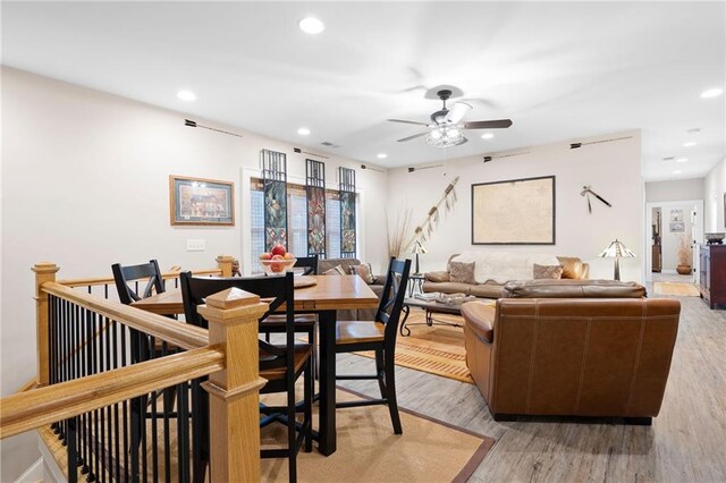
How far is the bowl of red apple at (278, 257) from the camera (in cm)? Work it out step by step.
Endpoints: (265, 273), (291, 253)
Actual size ≈ 20.4 cm
Size in pixels = √((291 − 265)² + (273 − 253)²) = 33 px
Focal length ≈ 360 px
Depth = focal length × actual size ÷ size in pixels = 360 × 20.4 ÷ 33 = 222.5 cm
